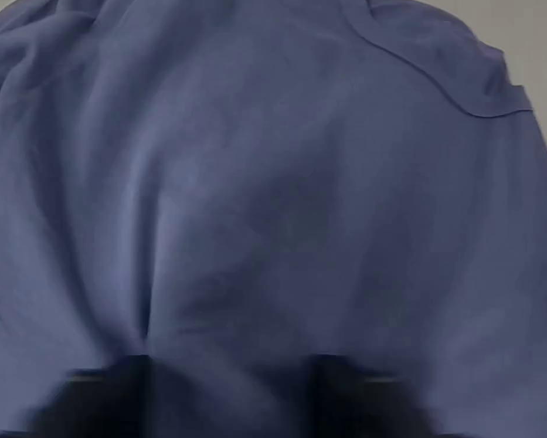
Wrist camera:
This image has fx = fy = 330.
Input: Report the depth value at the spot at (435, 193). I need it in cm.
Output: 17.5 cm.
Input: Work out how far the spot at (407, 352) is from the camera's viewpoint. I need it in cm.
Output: 15.1 cm.
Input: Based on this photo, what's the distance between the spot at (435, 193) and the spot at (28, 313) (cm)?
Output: 23.0 cm.
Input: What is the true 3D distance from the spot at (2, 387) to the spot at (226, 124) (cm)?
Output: 19.0 cm.
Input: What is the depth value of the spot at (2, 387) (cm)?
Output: 12.3 cm.
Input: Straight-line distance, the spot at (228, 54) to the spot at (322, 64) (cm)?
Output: 5.6 cm.
